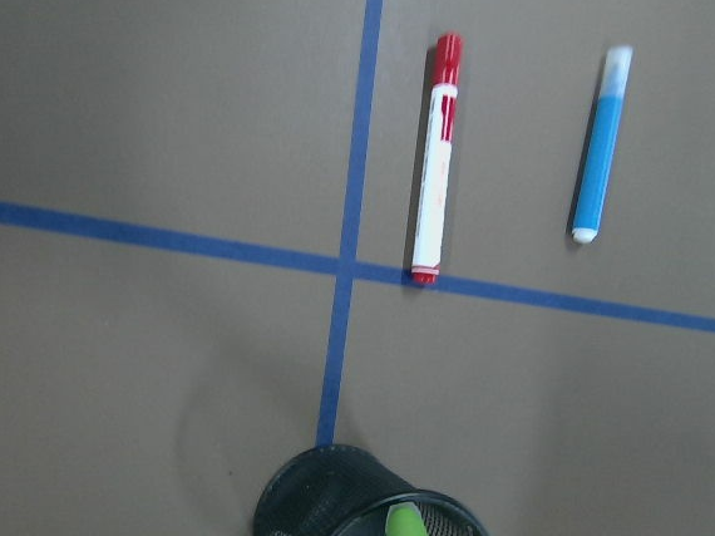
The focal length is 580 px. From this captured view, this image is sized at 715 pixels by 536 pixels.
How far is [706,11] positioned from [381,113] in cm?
28.6

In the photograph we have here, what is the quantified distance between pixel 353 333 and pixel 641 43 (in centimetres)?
29.5

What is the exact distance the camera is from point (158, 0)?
294 millimetres

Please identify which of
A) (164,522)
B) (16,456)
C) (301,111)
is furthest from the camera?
(301,111)

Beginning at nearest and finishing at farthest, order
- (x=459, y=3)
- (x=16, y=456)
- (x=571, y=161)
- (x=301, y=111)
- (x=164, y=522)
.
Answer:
1. (x=16, y=456)
2. (x=164, y=522)
3. (x=301, y=111)
4. (x=459, y=3)
5. (x=571, y=161)

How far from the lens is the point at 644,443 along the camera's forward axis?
1.294 ft

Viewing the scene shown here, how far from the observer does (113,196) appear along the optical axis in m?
0.28

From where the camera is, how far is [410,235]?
0.34 metres

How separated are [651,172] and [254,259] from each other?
0.945ft

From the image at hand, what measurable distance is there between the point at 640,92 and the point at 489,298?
192 millimetres

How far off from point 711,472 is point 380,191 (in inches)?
12.63

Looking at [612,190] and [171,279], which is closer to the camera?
[171,279]

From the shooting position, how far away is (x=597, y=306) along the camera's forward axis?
38.6 centimetres

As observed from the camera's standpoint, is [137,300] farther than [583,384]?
No

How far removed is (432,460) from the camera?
33.8 cm

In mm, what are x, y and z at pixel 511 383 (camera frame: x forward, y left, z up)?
(359, -96, -72)

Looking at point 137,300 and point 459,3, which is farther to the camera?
point 459,3

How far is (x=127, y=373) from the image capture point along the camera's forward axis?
0.28 metres

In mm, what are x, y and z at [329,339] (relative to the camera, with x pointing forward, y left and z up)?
(319, 16, -39)

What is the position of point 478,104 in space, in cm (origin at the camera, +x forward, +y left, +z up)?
(36.0, -7.5, 10.1)

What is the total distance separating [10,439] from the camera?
26.4 centimetres

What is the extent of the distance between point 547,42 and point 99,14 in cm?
27.0

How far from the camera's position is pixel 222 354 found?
29.9 cm
